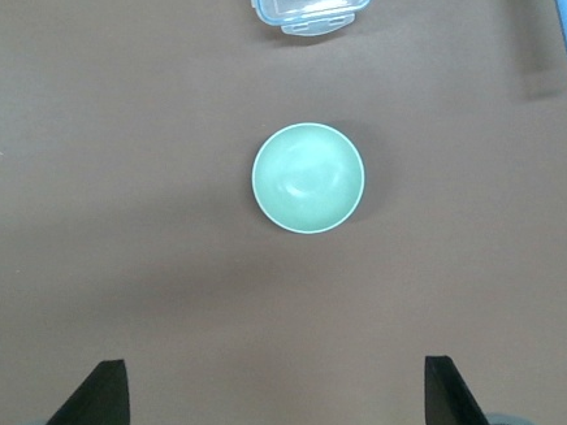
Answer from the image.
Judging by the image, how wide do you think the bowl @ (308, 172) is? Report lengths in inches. Best guess: 5.5 in.
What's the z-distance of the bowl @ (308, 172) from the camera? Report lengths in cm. 64.5 cm from the camera.
